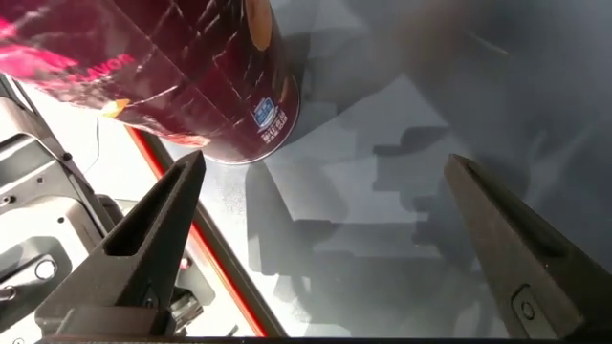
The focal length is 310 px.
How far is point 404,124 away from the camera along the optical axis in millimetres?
178

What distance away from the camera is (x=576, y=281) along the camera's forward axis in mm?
68

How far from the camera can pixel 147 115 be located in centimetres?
8.9

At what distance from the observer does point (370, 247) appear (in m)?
0.168

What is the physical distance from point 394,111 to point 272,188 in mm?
82

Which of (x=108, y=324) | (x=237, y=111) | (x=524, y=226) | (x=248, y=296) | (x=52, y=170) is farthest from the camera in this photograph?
(x=52, y=170)

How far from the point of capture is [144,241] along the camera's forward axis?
0.077m

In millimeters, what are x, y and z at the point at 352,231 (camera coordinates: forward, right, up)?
(170, 26, -33)

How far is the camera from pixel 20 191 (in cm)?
31.6

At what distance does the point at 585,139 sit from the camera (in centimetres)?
16.9

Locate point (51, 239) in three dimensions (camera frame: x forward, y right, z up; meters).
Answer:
(0.292, -0.238, -0.064)

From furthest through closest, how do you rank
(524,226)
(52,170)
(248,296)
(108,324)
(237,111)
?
(52,170) → (248,296) → (237,111) → (524,226) → (108,324)

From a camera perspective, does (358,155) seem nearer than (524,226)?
No

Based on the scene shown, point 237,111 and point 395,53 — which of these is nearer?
point 237,111

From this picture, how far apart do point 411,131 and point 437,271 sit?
3.04 inches

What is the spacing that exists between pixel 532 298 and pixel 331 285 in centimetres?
10.4

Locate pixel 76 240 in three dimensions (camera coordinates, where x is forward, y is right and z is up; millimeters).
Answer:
(290, -212, -64)

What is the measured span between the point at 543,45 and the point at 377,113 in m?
0.104

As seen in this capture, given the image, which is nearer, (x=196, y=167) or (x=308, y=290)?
(x=196, y=167)

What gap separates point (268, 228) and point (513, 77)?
0.164 m

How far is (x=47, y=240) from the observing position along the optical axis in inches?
11.52

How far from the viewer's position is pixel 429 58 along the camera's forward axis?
0.183m

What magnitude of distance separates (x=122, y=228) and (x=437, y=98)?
167 mm
